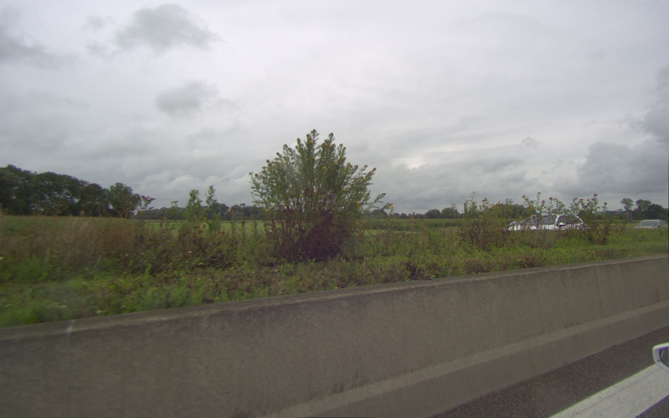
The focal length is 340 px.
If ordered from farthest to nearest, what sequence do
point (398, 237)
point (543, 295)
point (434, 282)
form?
1. point (398, 237)
2. point (543, 295)
3. point (434, 282)

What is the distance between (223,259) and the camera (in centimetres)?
377

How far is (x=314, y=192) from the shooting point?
4084 millimetres

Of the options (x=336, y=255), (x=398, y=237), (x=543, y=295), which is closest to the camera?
(x=543, y=295)

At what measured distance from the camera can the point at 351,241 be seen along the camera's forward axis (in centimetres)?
522

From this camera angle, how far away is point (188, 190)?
3692mm

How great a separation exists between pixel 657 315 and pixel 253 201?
18.8ft

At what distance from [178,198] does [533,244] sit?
20.8 feet

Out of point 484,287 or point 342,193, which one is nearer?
point 484,287

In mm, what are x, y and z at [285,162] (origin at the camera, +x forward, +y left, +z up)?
(4868, 729, 667)

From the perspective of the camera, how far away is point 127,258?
356 cm

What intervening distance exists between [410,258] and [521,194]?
12.2 feet

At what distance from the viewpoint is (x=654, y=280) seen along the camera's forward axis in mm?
4959

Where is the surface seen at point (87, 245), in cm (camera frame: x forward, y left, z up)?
(309, 224, -29)

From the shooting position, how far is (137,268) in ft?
10.6

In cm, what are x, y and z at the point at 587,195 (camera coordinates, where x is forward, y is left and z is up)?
(788, -576, 35)

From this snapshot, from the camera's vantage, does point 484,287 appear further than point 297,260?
No

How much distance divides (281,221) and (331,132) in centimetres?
132

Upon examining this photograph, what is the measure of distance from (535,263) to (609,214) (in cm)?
527

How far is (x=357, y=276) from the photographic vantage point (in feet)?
11.4

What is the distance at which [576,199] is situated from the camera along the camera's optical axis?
7983mm

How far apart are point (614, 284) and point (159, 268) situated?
17.4 feet

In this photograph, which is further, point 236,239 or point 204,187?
point 236,239
